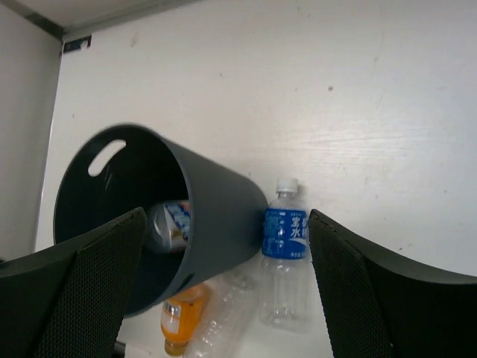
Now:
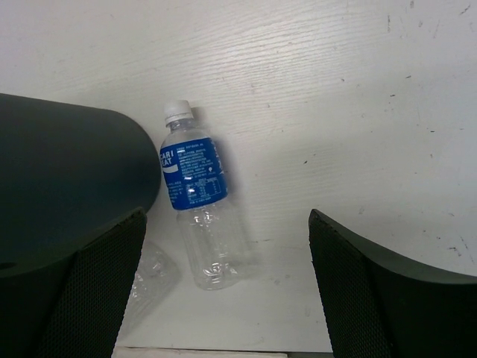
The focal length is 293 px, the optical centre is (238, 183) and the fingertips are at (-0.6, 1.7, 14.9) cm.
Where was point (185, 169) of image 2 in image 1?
[280, 228]
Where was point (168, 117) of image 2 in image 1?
[280, 188]
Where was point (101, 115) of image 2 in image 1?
[237, 175]
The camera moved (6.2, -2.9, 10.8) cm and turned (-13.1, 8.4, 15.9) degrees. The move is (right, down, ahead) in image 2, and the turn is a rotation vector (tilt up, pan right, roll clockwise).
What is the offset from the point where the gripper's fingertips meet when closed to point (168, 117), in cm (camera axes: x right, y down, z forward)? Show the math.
In image 1: (280, 188)
Lens distortion: small
Without the rotation = (280, 188) rotated by (13.1, -8.4, -15.9) degrees = (228, 115)
Shift in x = 228 - 168 = 60 px
Pixels from centre = 228 - 238 = -10 px
Depth = (focal length * move right - pixels from centre * move ahead) / shift = (293 * 6.2 - (-10) * 10.8) / 60 = (1816.6 - (-108)) / 60 = 1924.6 / 60 = 32.1 cm
Right of the camera = (x - centre x) * depth / focal length = (168 - 238) * 32.1 / 293 = -7.7 cm
Down from the camera = (y - centre y) * depth / focal length = (117 - 183) * 32.1 / 293 = -7.2 cm
Offset = (right, down, depth) - fingertips = (-7.7, -7.2, 32.1) - (-0.6, 1.7, 14.9) = (-7.1, -8.9, 17.2) cm
Between the fingers? no
